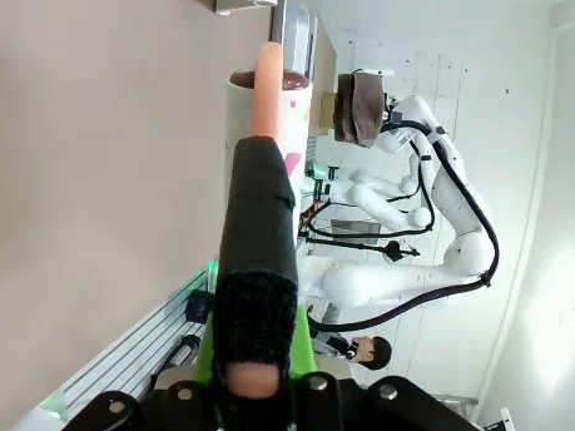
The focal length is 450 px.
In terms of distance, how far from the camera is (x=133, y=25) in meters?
0.354

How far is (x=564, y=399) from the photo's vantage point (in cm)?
243.5

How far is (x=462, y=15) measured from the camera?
3.478m

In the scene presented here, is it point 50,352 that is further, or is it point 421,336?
point 421,336

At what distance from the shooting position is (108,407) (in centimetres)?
9.5

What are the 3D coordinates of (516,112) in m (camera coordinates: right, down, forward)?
(2.013, -0.901, 3.554)

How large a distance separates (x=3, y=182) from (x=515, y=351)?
4.239 m

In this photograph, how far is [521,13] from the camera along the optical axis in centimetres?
334.0

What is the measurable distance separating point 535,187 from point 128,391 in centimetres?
386.9

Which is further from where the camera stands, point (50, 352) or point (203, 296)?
point (203, 296)

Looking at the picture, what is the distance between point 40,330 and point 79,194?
107 millimetres

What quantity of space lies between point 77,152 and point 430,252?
3917 millimetres

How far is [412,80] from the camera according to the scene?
3.713 metres

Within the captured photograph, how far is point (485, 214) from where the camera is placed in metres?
1.087

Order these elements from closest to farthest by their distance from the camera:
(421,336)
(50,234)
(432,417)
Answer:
(432,417)
(50,234)
(421,336)

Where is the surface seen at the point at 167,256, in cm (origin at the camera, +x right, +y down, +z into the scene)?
(-13.9, 4.7, 50.8)

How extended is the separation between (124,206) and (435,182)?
3.097 ft

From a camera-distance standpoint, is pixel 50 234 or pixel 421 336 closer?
pixel 50 234

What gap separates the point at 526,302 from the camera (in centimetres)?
357.0

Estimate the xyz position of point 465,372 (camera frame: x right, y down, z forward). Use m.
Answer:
(1.831, 1.584, 4.190)

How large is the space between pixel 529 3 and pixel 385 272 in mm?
3543

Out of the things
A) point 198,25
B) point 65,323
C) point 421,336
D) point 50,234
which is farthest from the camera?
point 421,336

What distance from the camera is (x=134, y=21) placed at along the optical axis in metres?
0.356
